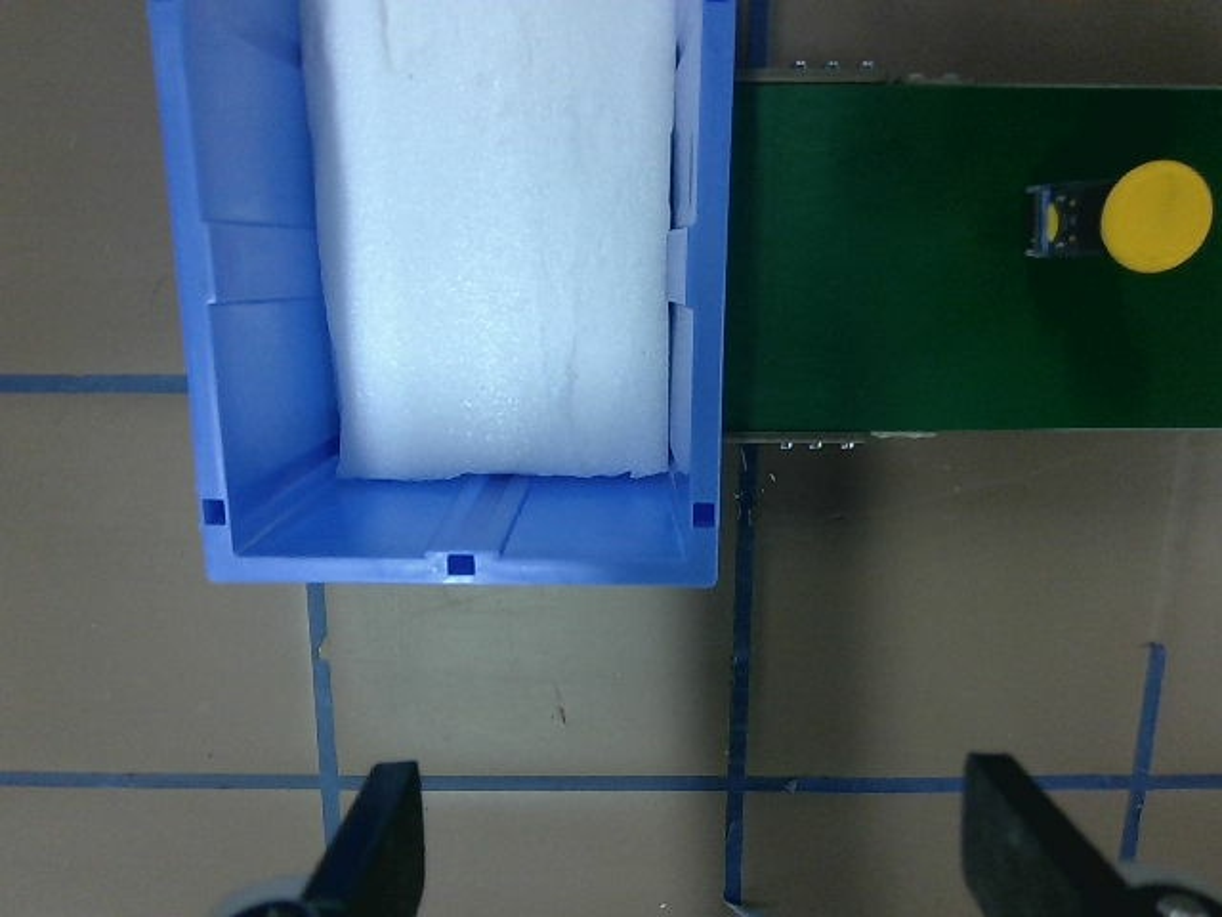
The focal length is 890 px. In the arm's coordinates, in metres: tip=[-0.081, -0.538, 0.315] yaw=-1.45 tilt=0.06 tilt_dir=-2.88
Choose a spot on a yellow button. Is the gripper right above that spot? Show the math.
Yellow button: pixel (1159, 209)
Where the gripper would land: (639, 475)
Offset right in the image ≈ 0.187 m
Offset up in the image ≈ 0.114 m
Image right, in the arm's axes = (cos(yaw), sin(yaw)) = (cos(-1.45), sin(-1.45)) = (0.121, -0.993)
Image up, in the arm's axes = (-sin(yaw), cos(yaw)) = (0.993, 0.121)
Move = offset right · image right + offset up · image up = 0.187 · (0.121, -0.993) + 0.114 · (0.993, 0.121) = (0.136, -0.172) m
New position = tip + move = (-0.081, -0.538) + (0.136, -0.172) = (0.055, -0.710) m
Length of the move = √(0.136² + (-0.172)²) = 0.219 m
Lined up (within 0.02 m)? 0.219 ≥ 0.02, so no
